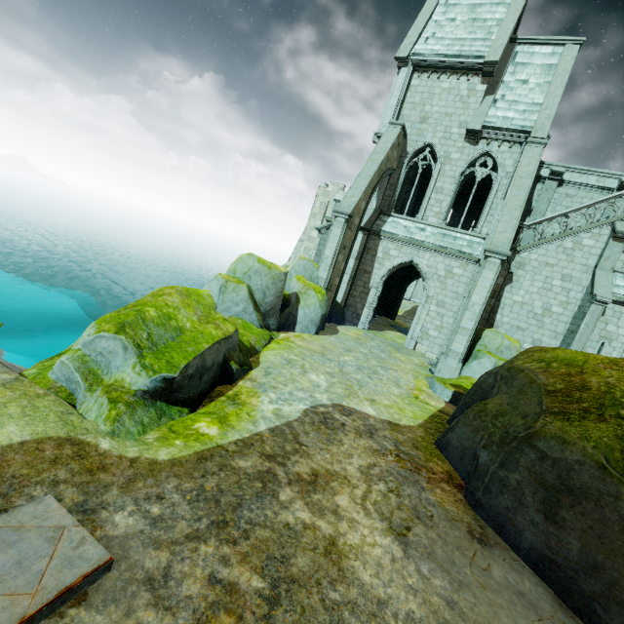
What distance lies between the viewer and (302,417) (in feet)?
21.7

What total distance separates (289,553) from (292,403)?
3.60 metres

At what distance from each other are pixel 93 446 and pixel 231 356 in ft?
12.2

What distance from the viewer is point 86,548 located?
108 inches

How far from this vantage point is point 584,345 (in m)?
14.8

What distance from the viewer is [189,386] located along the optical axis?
20.1 feet

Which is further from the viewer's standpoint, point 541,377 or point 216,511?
point 541,377

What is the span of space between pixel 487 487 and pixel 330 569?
342 centimetres

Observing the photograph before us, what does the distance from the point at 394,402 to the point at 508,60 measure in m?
20.8

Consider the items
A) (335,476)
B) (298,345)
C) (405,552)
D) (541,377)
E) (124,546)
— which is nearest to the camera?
(124,546)

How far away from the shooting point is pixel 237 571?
3205 millimetres

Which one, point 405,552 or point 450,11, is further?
point 450,11

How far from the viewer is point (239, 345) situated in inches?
330

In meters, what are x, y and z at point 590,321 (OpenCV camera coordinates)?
(13.12, 0.44, 14.71)

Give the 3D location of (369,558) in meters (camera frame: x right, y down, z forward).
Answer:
(0.70, 3.04, 3.85)

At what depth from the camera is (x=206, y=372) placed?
262 inches

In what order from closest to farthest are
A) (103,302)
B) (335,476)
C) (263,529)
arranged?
(263,529), (335,476), (103,302)

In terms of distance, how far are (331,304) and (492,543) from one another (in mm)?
13324

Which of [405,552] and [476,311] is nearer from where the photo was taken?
[405,552]

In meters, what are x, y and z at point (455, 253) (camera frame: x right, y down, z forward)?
(7.79, -3.19, 16.89)

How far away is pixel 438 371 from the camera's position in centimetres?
1340

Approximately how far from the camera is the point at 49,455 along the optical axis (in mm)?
3660

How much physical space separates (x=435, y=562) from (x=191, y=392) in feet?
16.1
